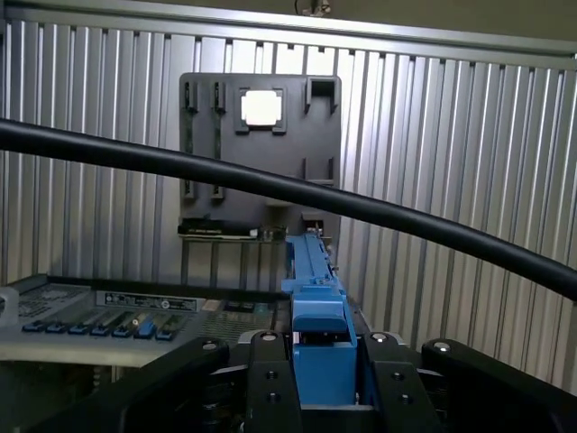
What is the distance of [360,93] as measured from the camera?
463 millimetres

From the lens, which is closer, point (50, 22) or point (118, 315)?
point (118, 315)

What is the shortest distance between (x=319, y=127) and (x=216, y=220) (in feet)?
0.58

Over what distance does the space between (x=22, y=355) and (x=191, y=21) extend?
0.42 metres

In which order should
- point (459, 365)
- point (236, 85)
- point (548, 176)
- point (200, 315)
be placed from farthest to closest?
point (548, 176), point (236, 85), point (200, 315), point (459, 365)

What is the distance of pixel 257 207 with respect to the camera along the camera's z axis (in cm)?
45.9

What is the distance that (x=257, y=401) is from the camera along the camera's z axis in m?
0.08

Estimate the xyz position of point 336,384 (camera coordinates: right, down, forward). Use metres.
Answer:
(0.016, 0.053, 0.114)

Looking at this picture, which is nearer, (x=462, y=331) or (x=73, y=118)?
(x=73, y=118)

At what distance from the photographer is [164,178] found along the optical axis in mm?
463

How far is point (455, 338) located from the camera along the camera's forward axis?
48.8cm

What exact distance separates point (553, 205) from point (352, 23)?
36.3 cm

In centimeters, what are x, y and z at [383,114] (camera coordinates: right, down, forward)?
(12.5, -14.0, 46.5)

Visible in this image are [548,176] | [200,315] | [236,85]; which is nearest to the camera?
[200,315]

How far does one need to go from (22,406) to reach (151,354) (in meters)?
0.16

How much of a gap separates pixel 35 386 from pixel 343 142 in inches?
17.46

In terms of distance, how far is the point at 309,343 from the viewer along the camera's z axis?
4.61 inches

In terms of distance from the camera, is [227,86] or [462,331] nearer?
[227,86]

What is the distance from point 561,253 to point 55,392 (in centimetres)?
66.0

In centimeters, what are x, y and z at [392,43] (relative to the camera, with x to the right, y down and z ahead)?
(13.6, -23.1, 46.0)

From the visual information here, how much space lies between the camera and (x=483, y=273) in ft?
1.58

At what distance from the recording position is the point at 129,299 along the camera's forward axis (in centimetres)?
45.7

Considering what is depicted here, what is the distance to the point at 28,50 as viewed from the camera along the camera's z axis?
1.474 feet
